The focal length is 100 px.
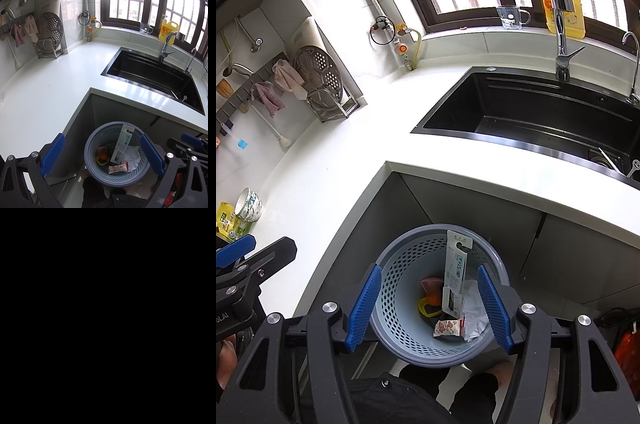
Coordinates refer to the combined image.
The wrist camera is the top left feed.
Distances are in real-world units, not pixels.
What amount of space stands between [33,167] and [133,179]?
361 mm

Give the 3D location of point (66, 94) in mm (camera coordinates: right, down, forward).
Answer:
(-160, -39, 389)

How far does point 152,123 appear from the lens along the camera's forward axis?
47.2cm

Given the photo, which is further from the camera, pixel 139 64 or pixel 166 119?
pixel 139 64

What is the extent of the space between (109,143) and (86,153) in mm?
258

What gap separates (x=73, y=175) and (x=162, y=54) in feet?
3.93

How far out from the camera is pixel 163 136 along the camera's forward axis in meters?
0.54

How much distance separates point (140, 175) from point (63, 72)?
600mm

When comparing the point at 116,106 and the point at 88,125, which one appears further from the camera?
the point at 88,125

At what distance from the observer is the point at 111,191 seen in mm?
688

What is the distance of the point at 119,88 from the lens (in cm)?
41.8

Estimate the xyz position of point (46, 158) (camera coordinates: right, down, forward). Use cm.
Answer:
(-5.1, 4.7, 6.5)

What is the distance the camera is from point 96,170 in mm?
349

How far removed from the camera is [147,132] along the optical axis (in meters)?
0.57

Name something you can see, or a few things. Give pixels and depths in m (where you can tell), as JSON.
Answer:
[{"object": "white counter", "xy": [46, 89], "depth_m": 0.407}, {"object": "long white card package", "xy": [122, 144], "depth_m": 0.404}, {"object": "black sink", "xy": [153, 75], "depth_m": 0.722}, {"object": "grey perforated waste basket", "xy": [93, 142]}, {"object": "small pink snack wrapper", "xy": [118, 169], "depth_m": 0.383}, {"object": "dish rack", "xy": [50, 35], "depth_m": 0.454}]

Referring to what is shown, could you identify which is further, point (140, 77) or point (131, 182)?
point (140, 77)

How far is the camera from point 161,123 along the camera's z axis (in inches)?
17.66

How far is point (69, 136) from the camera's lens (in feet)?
1.21
